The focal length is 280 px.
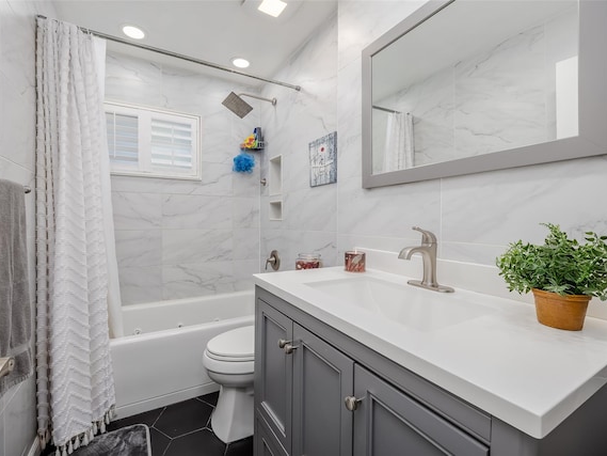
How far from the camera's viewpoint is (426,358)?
504mm

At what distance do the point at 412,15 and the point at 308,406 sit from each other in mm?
1517

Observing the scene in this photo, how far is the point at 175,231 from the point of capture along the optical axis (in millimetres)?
2434

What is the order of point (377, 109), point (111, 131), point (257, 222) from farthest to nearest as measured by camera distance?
point (257, 222)
point (111, 131)
point (377, 109)

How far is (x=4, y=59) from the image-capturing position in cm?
103

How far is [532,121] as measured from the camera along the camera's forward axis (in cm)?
86

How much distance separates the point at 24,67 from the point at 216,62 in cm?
137

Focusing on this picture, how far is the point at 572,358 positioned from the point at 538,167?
564mm

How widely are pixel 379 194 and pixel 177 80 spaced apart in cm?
209

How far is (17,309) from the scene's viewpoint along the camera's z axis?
89cm

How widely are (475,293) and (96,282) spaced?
5.71ft

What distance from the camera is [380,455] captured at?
0.61 metres

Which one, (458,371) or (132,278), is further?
(132,278)

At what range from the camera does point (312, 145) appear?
1950mm

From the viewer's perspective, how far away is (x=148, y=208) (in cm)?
233

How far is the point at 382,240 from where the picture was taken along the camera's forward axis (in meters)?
1.34

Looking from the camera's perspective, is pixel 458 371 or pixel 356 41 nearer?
pixel 458 371

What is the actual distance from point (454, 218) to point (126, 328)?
238cm

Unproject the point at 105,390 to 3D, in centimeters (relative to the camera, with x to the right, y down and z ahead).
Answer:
(-104, 84, 144)

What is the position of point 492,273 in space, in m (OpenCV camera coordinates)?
(0.61, 0.15, 0.94)

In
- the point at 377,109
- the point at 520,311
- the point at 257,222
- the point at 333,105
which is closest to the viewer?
the point at 520,311

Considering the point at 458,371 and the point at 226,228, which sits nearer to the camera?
the point at 458,371

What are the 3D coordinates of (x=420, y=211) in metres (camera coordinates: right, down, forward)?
(0.48, -0.07, 1.17)
